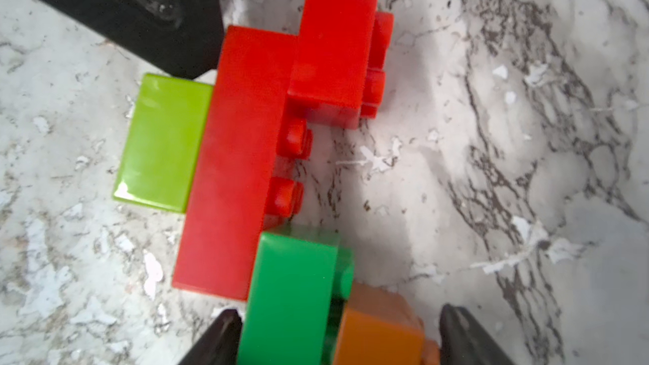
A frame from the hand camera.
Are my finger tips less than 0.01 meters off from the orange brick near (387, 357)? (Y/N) N.
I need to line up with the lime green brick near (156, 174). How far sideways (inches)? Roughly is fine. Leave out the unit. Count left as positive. 2
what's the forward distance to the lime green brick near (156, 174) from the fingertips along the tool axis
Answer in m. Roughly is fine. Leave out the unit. 0.01
